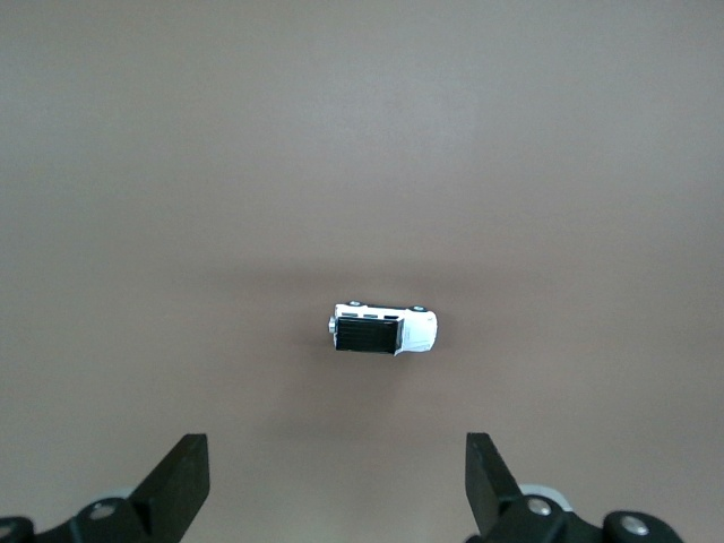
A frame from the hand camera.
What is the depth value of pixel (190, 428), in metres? Close to 0.598 m.
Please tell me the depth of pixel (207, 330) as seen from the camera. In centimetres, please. Estimated at 57.0 cm.
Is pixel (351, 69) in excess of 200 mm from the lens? Yes.
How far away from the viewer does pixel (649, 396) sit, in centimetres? 57.4 cm, roughly.
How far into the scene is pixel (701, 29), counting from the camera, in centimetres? That's 48.5 cm.
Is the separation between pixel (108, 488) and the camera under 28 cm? No.
